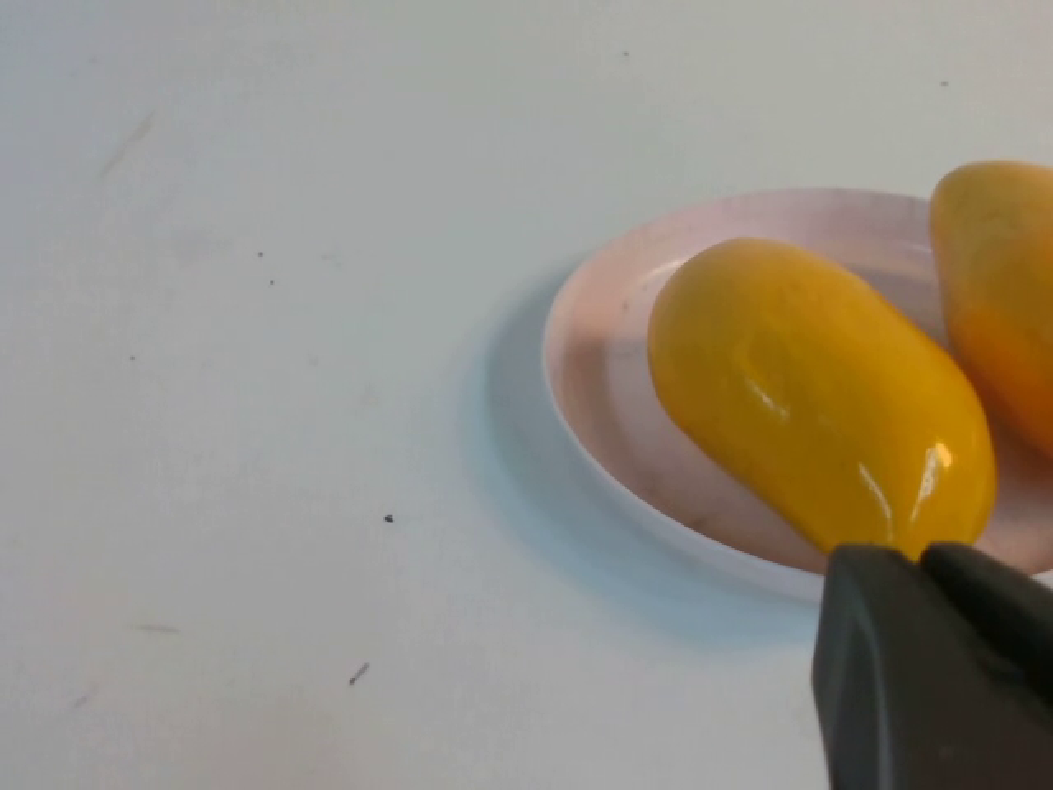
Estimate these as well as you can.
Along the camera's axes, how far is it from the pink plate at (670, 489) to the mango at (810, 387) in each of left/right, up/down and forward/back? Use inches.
1.0 in right, then 1.1 in up, then 1.9 in back
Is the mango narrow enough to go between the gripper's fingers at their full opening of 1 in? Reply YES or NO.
NO
